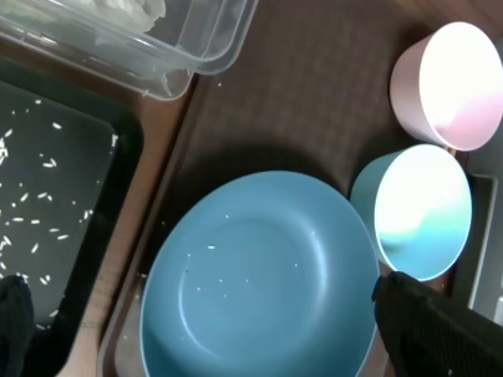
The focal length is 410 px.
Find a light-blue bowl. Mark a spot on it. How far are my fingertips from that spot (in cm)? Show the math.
Where the fingertips would meet: pixel (196, 297), depth: about 9.5 cm
Light-blue bowl: pixel (410, 195), depth: about 39.3 cm
Forward = object depth - fingertip depth = 39.3 - 9.5 = 29.8 cm
Right of the fingertips: about 20.5 cm
Down from the fingertips: about 0.7 cm
Total distance = sqrt(forward^2 + right^2 + down^2) = sqrt(29.8^2 + 20.5^2 + 0.7^2) = 36.2 cm
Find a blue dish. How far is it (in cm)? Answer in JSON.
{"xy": [257, 304], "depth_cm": 33.5}
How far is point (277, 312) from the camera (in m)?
0.342
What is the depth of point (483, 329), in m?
0.065
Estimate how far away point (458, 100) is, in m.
0.412
